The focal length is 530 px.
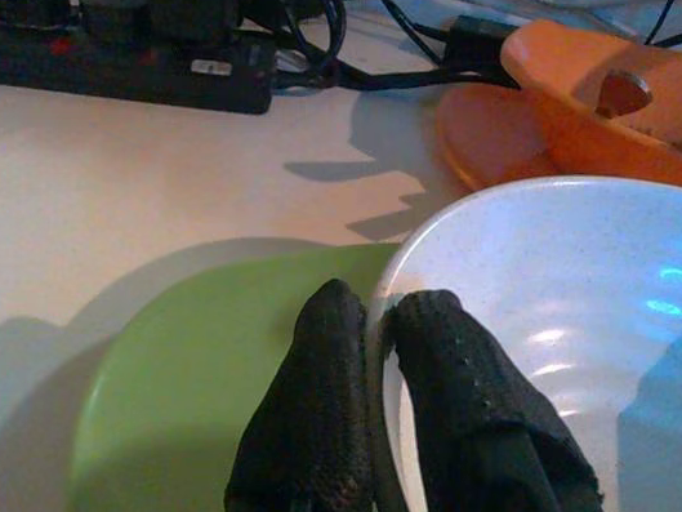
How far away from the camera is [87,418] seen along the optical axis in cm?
13.8

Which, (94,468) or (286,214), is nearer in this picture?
(94,468)

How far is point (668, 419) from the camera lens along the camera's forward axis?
145mm

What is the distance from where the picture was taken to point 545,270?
0.489 feet

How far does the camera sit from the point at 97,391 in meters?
0.14

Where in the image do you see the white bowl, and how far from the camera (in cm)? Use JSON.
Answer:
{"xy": [567, 337], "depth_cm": 15.3}

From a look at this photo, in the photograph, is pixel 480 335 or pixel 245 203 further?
pixel 245 203

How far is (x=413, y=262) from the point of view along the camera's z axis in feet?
0.37

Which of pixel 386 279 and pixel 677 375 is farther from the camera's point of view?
pixel 677 375

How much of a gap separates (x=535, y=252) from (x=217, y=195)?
0.550ft

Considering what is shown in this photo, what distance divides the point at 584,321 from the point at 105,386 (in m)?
0.14

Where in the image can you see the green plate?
[182,390]

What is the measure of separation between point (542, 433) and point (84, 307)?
177mm

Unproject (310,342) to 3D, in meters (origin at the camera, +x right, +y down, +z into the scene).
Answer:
(-0.005, 0.013, 0.078)

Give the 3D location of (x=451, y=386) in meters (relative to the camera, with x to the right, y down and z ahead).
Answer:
(0.015, 0.017, 0.068)

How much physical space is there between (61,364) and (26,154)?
15.0cm

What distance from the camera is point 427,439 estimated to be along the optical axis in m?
0.07

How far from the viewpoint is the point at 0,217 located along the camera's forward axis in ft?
0.76

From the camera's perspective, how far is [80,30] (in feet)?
1.11
